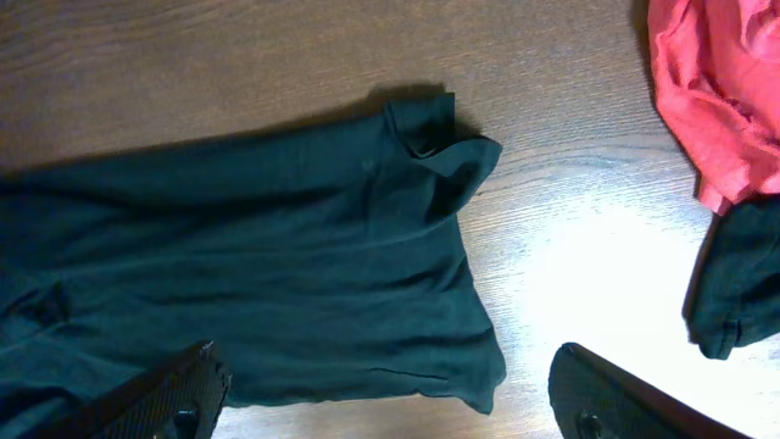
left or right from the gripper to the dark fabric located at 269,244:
Left
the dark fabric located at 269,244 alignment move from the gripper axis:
10 centimetres to the left, then 8 centimetres down
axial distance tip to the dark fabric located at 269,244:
21 centimetres
